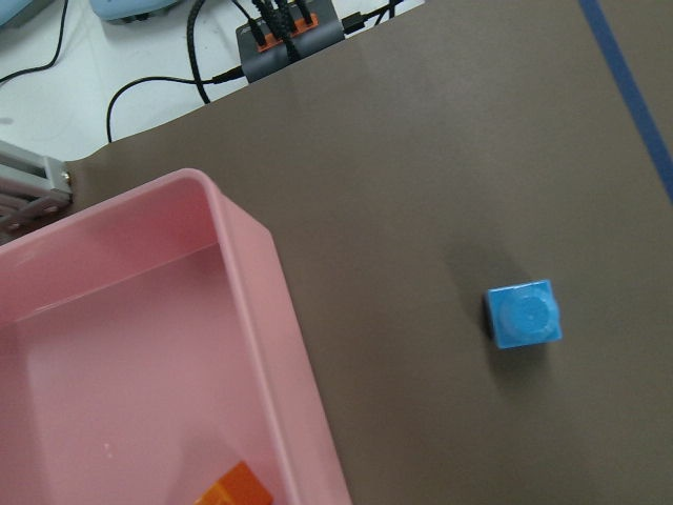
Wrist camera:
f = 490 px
(1) Check whether the width of the tiny blue brick is under 8 centimeters. Reply YES or NO.
Solution: YES
(2) Give me the depth of the tiny blue brick. Answer in centimetres.
Solution: 23.5 centimeters
